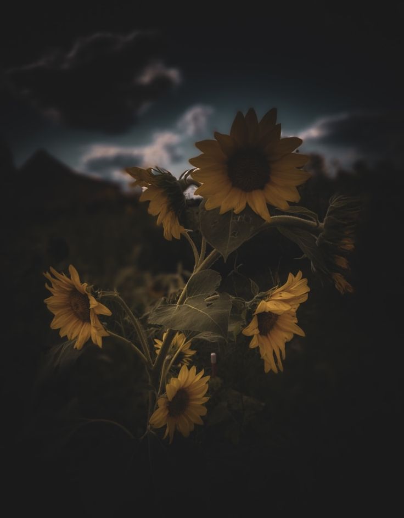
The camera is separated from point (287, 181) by 50 cm.
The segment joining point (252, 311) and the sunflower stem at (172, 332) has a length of 13 cm.
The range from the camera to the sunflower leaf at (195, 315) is 52 cm.
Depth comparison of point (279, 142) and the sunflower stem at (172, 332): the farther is the sunflower stem at (172, 332).
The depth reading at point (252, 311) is 59 cm.
